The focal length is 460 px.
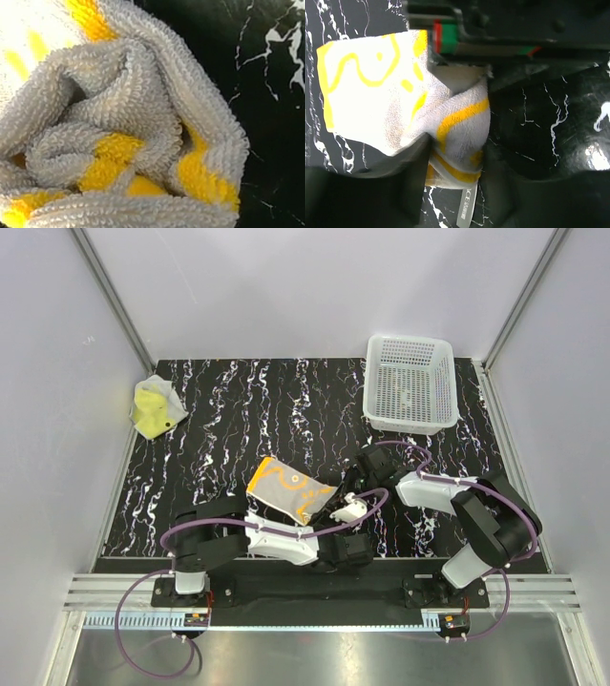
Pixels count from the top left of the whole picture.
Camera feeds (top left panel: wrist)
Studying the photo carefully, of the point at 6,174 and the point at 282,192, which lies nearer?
the point at 6,174

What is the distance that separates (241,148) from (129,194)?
0.097 ft

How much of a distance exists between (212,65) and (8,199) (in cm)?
6.3

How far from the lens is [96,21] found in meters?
0.125

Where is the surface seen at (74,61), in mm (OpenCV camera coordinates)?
(-20, -13, 117)

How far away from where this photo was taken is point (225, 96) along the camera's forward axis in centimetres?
12.6

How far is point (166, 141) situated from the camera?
4.52 inches

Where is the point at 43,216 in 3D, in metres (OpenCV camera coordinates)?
(-0.024, 0.023, 0.098)

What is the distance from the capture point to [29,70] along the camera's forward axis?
0.552ft

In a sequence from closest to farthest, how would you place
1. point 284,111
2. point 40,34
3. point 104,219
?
point 104,219 < point 284,111 < point 40,34

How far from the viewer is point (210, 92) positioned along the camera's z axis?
114 mm

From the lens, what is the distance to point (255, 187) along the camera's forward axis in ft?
0.450

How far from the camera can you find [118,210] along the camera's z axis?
0.311 ft

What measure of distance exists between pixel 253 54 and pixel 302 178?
37 millimetres

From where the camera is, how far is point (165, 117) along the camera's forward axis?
4.56 inches

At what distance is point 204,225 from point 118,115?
3.5 centimetres
